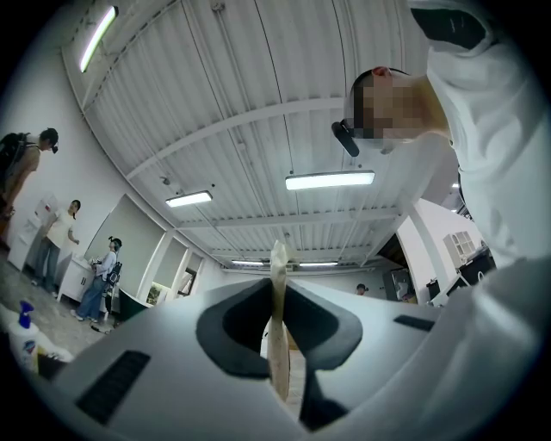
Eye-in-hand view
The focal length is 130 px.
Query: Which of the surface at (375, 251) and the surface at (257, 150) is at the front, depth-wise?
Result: The nearer one is the surface at (257, 150).
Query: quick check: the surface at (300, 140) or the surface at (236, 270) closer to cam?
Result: The surface at (300, 140) is closer to the camera.
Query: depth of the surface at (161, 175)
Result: 6.5 feet or so.
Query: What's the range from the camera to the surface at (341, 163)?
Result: I'd say 5.3 feet.
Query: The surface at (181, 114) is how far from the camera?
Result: Its depth is about 3.9 feet.
